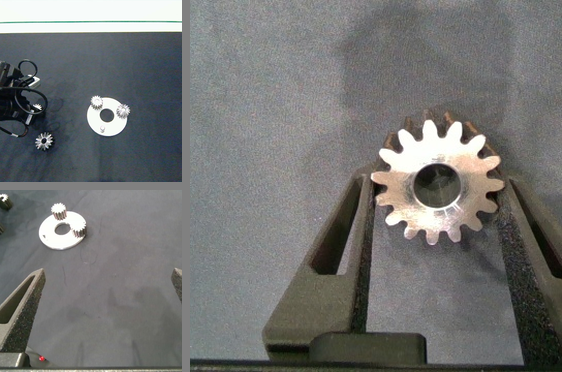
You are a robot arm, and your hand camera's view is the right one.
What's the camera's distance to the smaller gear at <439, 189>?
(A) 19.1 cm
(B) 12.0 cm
(B) 12.0 cm
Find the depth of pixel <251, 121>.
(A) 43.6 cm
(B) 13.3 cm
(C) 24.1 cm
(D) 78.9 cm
(B) 13.3 cm
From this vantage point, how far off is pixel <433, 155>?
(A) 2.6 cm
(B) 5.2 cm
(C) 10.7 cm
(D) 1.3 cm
(C) 10.7 cm
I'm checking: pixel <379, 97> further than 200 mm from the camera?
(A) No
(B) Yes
(A) No
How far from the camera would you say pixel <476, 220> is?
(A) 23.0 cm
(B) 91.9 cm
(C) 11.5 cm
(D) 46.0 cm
(C) 11.5 cm
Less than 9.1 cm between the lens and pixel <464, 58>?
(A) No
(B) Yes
(A) No
